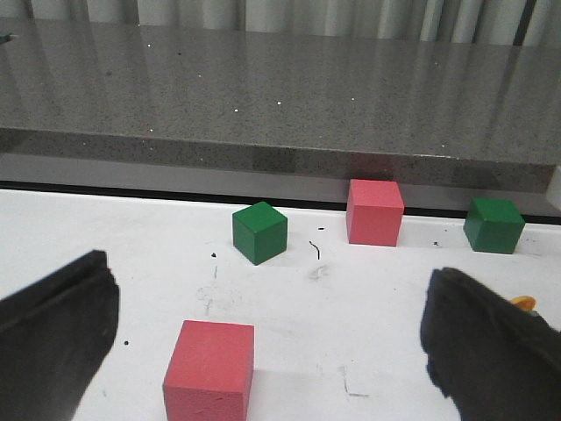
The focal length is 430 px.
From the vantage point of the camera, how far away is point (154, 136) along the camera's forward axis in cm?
56.4

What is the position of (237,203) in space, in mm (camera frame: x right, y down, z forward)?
(-62, 18, 612)

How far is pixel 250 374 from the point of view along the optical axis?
1.167ft

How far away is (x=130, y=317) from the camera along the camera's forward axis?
1.414 ft

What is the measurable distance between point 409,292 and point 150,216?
1.114 ft

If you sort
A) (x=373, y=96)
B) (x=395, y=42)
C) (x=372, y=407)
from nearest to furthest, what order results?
(x=372, y=407), (x=373, y=96), (x=395, y=42)

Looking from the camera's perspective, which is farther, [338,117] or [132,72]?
[132,72]

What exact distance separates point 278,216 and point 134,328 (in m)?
0.191

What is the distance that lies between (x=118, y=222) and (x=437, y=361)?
525mm

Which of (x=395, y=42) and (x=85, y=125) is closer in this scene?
(x=85, y=125)

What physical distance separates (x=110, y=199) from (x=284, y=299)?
30.0cm

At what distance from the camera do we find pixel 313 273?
49.2 centimetres

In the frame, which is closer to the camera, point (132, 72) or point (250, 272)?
point (250, 272)

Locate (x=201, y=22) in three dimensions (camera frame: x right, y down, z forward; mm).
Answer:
(-201, -424, 1087)

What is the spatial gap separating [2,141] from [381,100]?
558 millimetres

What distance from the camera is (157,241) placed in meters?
0.531

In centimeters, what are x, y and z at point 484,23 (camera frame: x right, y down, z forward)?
(49.4, -40.8, 105.6)

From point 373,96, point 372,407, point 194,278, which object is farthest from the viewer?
point 373,96

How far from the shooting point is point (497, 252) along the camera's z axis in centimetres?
53.2

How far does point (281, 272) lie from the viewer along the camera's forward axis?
492mm

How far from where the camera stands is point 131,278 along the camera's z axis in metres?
0.476

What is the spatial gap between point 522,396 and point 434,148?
52.5 cm

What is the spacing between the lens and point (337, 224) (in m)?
0.572
